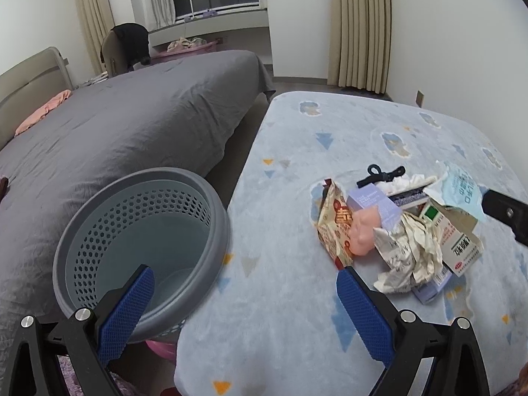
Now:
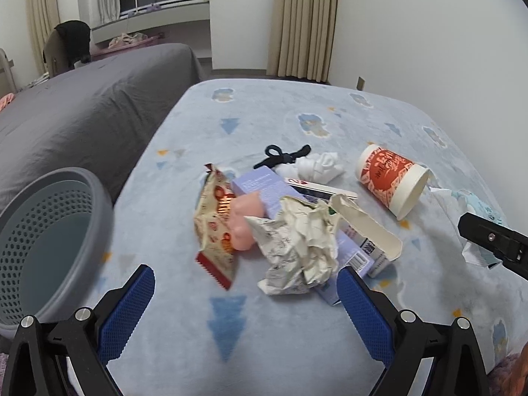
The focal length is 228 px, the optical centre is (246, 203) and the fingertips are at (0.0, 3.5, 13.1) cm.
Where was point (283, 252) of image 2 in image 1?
[404, 258]
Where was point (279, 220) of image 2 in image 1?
[401, 232]
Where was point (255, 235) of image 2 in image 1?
[377, 243]
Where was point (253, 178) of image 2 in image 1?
[365, 193]
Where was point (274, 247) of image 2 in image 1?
[397, 253]
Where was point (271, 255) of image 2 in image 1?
[394, 260]
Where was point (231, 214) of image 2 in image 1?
[354, 224]
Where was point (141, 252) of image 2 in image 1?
[264, 255]
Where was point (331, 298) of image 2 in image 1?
[425, 296]
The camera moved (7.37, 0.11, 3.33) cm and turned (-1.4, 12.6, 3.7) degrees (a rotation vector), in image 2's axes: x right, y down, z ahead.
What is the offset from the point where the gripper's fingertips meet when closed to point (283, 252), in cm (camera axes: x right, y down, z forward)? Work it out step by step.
Match in image 1: (404, 258)
Lens distortion: too large to triangulate
Depth by eye ~ 14.9 cm
Right of the camera = (x - centre x) * depth / focal length = (283 - 246) * 14.9 / 228 = 2.4 cm
Down from the camera = (y - centre y) * depth / focal length = (252 - 203) * 14.9 / 228 = 3.2 cm
From the fingertips = (right, down, depth) - fingertips = (2.4, 3.2, 14.9) - (0.0, 3.5, 13.1) = (2.4, -0.3, 1.8) cm
Between the fingers? no
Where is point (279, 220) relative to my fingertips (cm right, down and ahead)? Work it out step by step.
Match in image 1: (401, 232)
Lens distortion: too large to triangulate
Depth by eye ~ 16.0 cm
Right of the camera = (x - centre x) * depth / focal length = (279 - 246) * 16.0 / 228 = 2.3 cm
Down from the camera = (y - centre y) * depth / focal length = (220 - 203) * 16.0 / 228 = 1.2 cm
From the fingertips = (right, down, depth) - fingertips = (2.3, 1.2, 16.0) - (0.0, 3.5, 13.1) = (2.3, -2.3, 2.9) cm
Between the fingers? no
